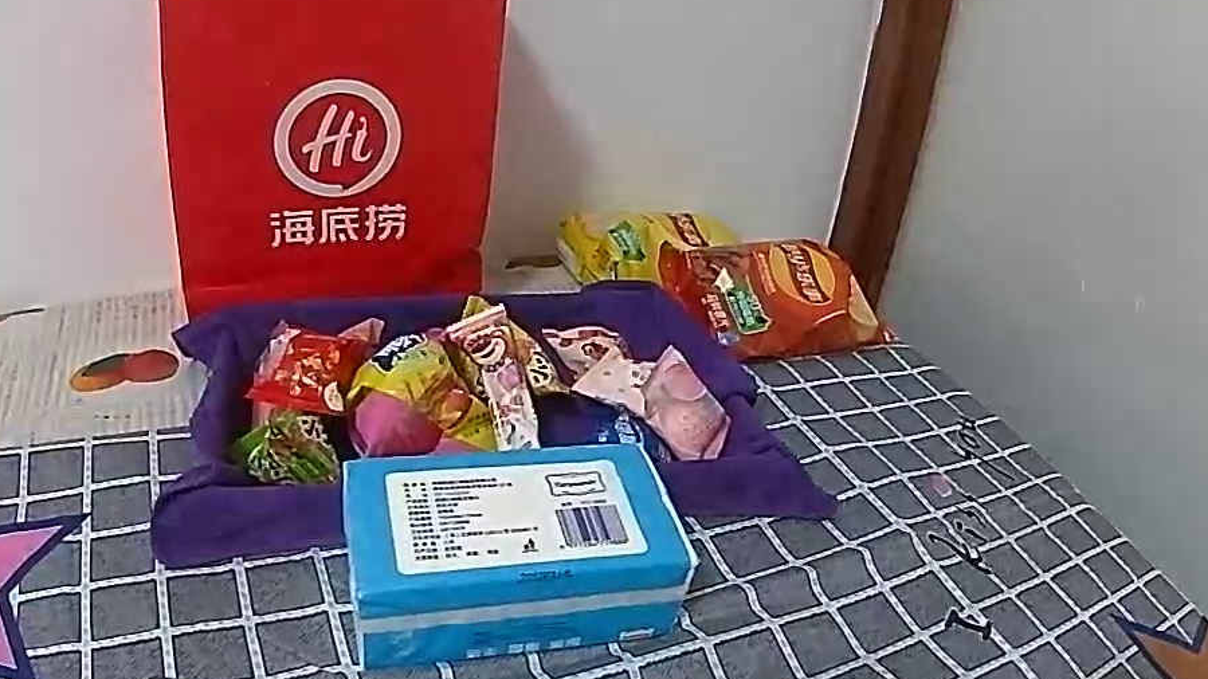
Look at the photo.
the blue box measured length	15.4 cm
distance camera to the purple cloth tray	40.2 cm
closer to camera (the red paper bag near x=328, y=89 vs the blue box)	the blue box
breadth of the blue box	9.6 cm
